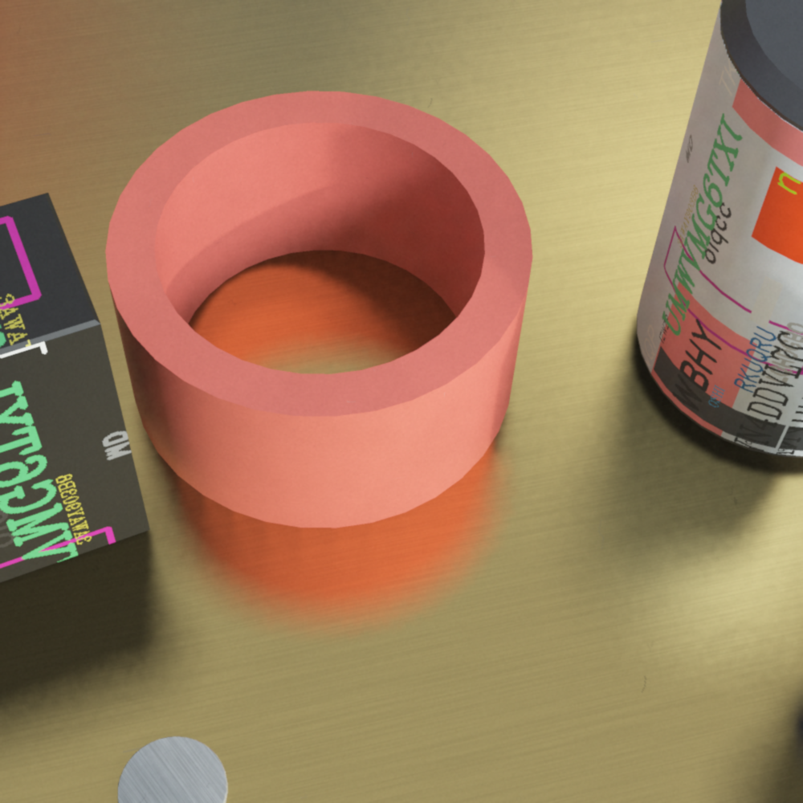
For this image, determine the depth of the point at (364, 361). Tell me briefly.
About 36.5 centimeters from the camera.
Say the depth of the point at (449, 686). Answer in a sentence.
The depth is 31.5 centimeters.
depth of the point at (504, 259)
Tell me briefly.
Roughly 32.3 centimeters from the viewpoint.
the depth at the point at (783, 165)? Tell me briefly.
Somewhere near 27.8 centimeters.
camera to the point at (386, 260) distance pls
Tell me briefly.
38.4 centimeters.
